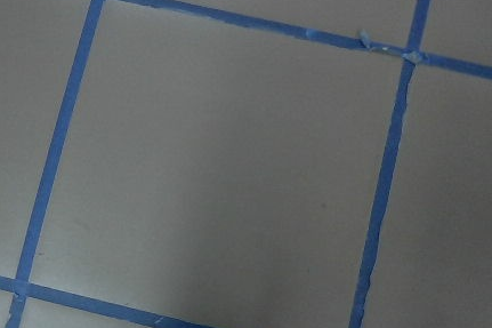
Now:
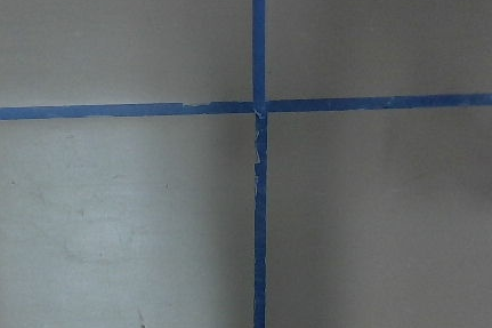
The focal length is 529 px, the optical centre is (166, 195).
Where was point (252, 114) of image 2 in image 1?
[9, 294]
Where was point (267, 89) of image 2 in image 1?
[33, 272]
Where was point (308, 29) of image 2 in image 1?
[90, 221]
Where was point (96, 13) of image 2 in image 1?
out of view
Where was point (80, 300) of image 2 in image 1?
out of view
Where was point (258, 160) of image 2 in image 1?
out of view
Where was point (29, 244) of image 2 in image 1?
out of view
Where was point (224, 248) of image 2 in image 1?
out of view
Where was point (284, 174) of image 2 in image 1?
out of view
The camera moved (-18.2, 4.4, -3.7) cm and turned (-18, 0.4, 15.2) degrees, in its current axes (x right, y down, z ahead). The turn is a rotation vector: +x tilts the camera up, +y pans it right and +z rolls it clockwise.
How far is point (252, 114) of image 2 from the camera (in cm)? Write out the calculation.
Match in image 1: (9, 294)
Lens distortion: small
Without the rotation = (9, 294) rotated by (18, -0.4, -15.2) degrees = (17, 166)
Disparity in x = 17 − 252 = -235 px
Pixels from centre = 17 − 166 = -149 px
Depth = (focal length × move right − pixels from centre × move ahead) ÷ disparity = (529 × (-18.2) − (-149) × (-3.7)) ÷ (-235) = (-9627.8 − 551.3) ÷ (-235) = -10179.1 ÷ (-235) = 43.3 cm
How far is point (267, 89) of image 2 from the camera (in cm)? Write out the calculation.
Match in image 1: (33, 272)
Lens distortion: small
Without the rotation = (33, 272) rotated by (18, -0.4, -15.2) degrees = (33, 139)
Disparity in x = 33 − 267 = -234 px
Pixels from centre = 33 − 166 = -133 px
Depth = (focal length × move right − pixels from centre × move ahead) ÷ disparity = (529 × (-18.2) − (-133) × (-3.7)) ÷ (-234) = (-9627.8 − 492.1) ÷ (-234) = -10119.9 ÷ (-234) = 43.2 cm
